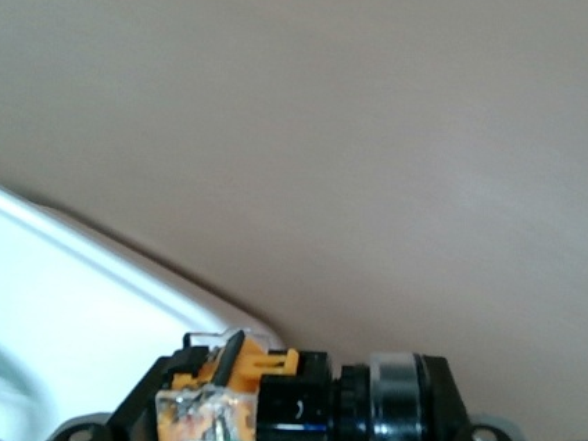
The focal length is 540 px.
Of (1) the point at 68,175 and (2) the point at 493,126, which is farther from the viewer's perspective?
(1) the point at 68,175

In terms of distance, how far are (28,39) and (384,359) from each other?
528mm

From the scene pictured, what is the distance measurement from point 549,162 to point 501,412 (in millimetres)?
187

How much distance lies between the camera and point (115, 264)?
0.306 m

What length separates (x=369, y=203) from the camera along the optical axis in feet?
1.394

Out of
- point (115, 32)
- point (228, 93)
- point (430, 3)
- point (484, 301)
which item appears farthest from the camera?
point (115, 32)

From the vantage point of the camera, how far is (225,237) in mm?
458

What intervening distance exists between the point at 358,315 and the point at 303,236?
0.252 feet

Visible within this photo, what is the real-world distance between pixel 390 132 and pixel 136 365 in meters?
0.252

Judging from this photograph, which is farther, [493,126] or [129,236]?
[129,236]

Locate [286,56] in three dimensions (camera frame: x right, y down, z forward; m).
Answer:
(-0.006, -0.141, 0.454)

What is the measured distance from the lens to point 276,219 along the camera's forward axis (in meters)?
0.446

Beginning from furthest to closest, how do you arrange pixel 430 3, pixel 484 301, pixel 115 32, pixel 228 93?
pixel 115 32, pixel 228 93, pixel 430 3, pixel 484 301

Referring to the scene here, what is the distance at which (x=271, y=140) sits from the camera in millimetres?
453

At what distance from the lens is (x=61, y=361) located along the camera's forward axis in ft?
1.021

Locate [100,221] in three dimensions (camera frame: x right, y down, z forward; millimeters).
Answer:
(-171, 0, 495)

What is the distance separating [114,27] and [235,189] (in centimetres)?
20.1

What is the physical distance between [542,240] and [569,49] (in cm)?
14.9

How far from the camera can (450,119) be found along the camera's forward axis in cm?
41.0

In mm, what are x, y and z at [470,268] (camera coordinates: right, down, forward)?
(134, 36, 399)

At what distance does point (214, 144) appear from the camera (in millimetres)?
468

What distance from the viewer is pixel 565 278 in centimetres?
37.9

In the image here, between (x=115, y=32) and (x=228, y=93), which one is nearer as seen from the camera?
(x=228, y=93)
